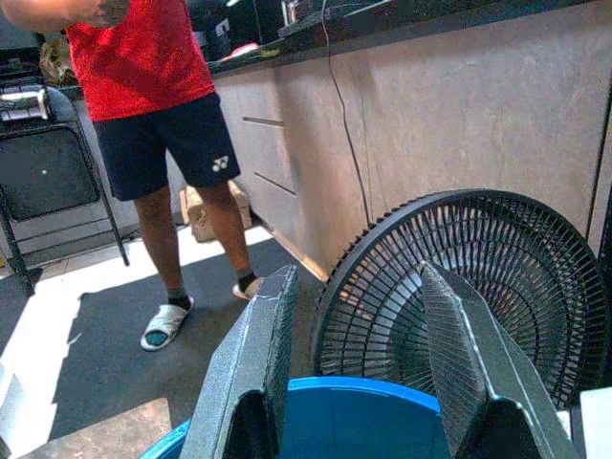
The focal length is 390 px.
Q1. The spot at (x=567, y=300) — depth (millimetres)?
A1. about 449 millimetres

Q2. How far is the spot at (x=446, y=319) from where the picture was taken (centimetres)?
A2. about 9.0 centimetres

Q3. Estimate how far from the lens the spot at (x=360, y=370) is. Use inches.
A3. about 16.2 inches

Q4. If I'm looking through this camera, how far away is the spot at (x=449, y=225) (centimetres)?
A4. about 40.4 centimetres

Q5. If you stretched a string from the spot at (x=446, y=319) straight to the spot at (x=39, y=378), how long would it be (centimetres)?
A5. about 143.2 centimetres

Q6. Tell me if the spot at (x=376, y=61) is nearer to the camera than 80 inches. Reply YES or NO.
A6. YES

